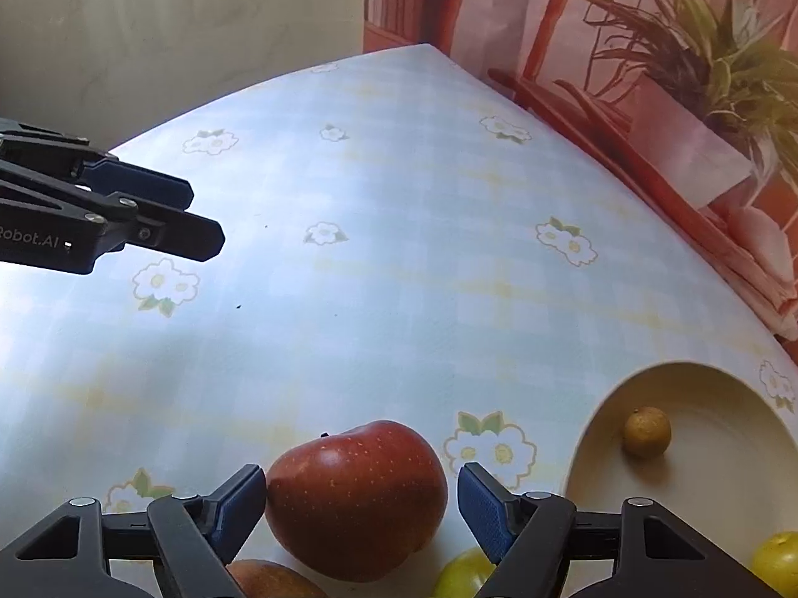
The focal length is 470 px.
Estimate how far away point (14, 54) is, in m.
0.690
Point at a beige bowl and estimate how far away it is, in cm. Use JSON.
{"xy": [716, 465], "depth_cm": 20.9}
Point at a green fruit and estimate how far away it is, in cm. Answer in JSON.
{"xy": [462, 577], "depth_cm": 14.7}
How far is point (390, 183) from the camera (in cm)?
31.0
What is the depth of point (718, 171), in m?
0.322
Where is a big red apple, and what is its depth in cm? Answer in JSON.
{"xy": [359, 496], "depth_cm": 12.3}
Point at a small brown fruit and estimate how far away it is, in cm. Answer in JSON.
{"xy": [647, 431], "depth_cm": 19.8}
